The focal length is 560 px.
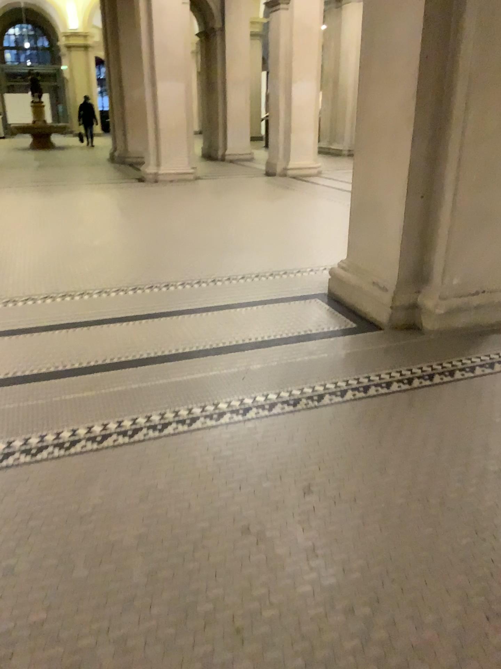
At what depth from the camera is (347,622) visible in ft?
4.77

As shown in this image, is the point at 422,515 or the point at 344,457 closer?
the point at 422,515

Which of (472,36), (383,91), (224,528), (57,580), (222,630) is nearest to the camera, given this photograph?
(222,630)

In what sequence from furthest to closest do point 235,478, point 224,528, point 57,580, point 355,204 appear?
point 355,204
point 235,478
point 224,528
point 57,580

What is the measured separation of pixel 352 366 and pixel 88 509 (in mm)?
1599

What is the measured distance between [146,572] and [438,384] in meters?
1.75

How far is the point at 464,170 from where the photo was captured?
3068 millimetres

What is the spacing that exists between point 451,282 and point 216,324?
4.77ft

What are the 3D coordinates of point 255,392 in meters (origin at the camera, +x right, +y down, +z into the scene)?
(0.03, 0.31, 2.68)

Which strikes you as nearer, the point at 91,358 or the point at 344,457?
the point at 344,457

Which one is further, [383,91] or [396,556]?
[383,91]

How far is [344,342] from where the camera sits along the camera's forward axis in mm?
3281

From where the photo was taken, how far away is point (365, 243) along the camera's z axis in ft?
12.1

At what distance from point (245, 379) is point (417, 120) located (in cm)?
173

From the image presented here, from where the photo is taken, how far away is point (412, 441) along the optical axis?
2271 millimetres

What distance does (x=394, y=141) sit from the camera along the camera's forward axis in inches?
129

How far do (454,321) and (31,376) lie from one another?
240cm

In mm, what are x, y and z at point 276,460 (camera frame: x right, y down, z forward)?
(105, 513, 2150)

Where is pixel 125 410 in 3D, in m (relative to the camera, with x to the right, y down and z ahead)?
(-0.56, 0.38, 2.52)

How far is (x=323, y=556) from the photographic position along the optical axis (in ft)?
5.49

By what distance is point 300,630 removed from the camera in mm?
1432

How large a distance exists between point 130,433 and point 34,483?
1.46 feet

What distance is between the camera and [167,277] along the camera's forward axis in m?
4.51
